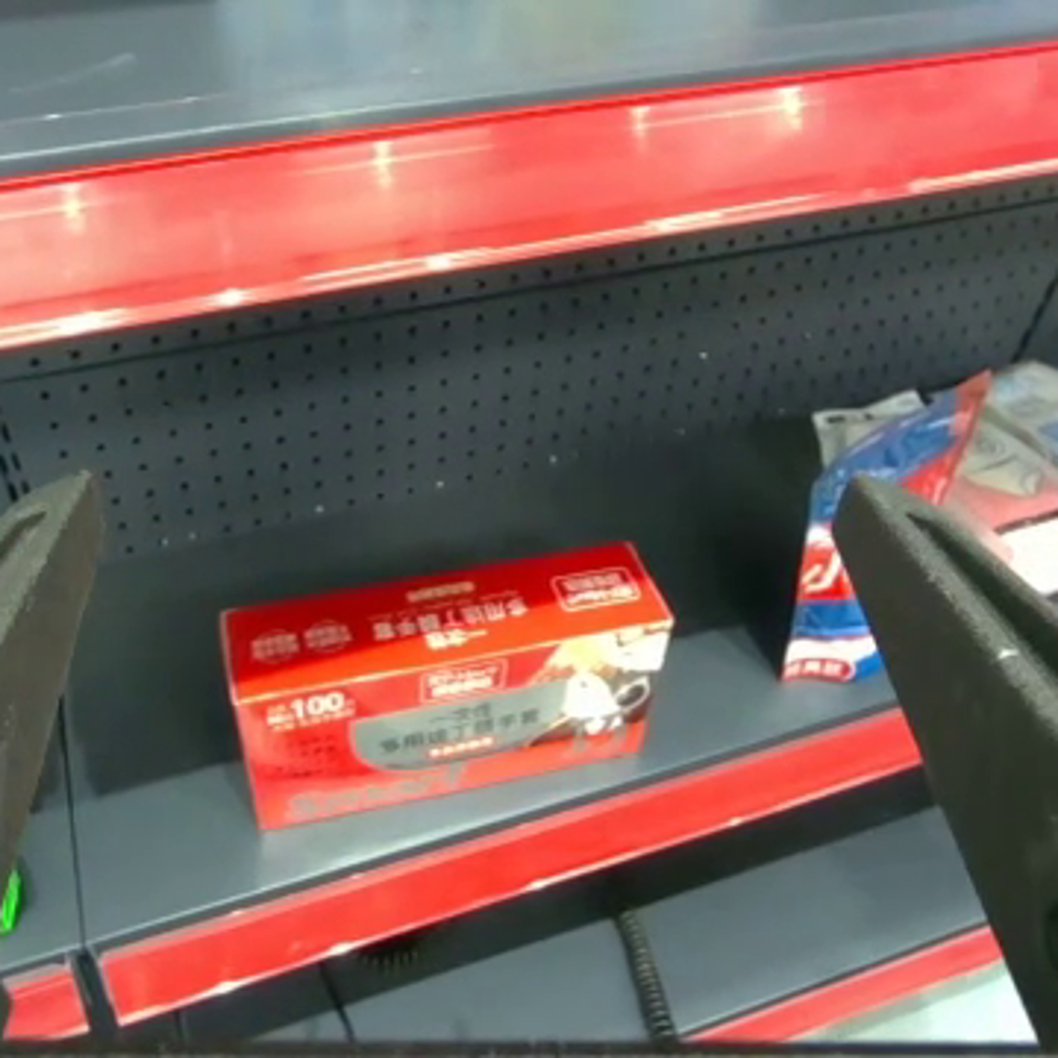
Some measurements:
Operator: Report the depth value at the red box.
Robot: Close to 508 mm.
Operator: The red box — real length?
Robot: Probably 236 mm.
